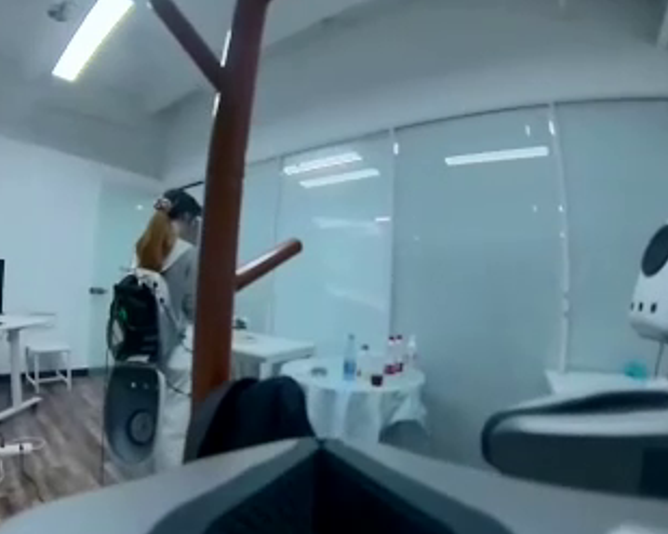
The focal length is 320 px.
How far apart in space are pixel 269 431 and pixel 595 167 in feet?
7.915

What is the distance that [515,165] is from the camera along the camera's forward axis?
6.569 ft

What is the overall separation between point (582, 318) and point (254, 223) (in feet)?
9.039

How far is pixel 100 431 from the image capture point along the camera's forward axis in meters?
2.001

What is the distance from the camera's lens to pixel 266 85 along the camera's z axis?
125.60 inches

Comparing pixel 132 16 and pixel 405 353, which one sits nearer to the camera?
pixel 405 353

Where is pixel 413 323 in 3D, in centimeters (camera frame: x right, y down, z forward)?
(55.7, 38.6, 221.5)

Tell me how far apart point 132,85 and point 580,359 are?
16.221 feet

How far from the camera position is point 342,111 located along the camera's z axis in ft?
8.888

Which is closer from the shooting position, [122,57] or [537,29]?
[537,29]

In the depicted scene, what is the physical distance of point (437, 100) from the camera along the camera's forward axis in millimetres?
2308

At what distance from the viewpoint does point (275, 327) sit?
9.188 feet

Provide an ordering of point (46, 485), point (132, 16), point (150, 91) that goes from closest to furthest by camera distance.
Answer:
point (46, 485) → point (132, 16) → point (150, 91)

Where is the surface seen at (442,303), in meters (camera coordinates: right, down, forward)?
(0.728, 0.242, 2.139)

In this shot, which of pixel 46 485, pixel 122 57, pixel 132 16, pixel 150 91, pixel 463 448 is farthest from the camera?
pixel 150 91

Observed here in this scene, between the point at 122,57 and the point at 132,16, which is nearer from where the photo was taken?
the point at 132,16

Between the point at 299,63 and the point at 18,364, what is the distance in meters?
3.795

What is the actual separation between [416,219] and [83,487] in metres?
2.731

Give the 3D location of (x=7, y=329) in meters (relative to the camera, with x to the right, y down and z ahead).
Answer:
(-2.516, 0.451, 1.812)

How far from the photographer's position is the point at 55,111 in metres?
2.845

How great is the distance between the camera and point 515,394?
182.4cm

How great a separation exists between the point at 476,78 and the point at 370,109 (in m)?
0.859

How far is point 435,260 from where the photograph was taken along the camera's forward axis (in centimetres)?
220.2
